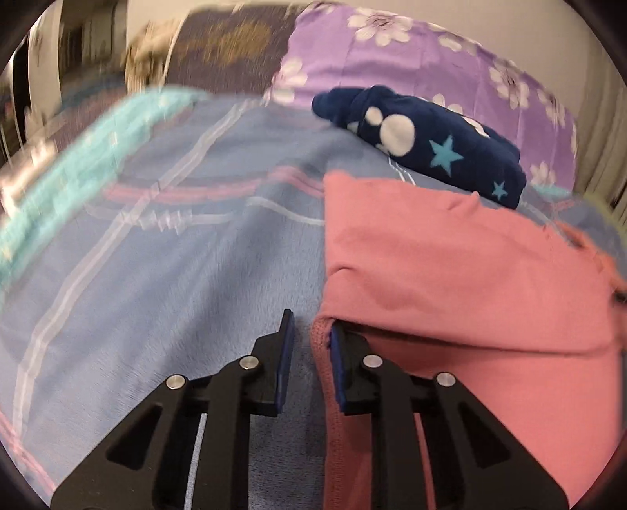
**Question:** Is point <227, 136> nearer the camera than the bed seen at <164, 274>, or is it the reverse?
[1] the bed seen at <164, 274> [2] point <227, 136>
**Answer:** 1

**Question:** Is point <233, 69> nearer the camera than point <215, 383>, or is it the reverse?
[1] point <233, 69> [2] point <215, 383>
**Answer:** 2

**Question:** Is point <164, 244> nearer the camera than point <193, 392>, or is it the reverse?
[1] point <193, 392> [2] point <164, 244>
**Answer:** 1

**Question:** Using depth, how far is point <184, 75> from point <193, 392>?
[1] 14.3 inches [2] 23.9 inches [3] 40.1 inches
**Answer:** 3

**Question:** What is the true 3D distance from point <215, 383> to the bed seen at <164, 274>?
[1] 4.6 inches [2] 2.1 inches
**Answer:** 1

